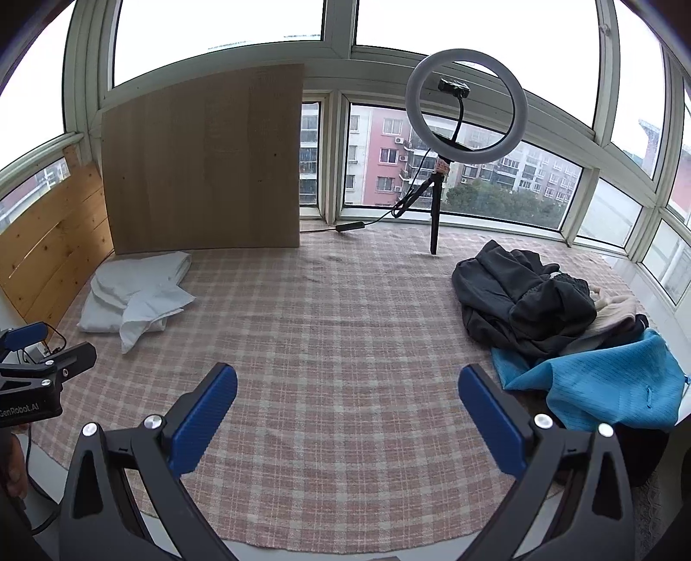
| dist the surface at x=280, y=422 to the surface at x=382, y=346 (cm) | 19.0 |
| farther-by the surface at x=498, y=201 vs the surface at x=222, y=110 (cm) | 30.8 |
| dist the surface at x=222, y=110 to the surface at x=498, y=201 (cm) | 80.8 |
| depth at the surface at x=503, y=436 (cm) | 6.7 |
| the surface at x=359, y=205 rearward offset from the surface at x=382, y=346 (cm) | 32.0 |
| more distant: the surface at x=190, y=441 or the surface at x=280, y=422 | surface at x=280, y=422 |
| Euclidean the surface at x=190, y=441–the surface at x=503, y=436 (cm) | 10.2 |
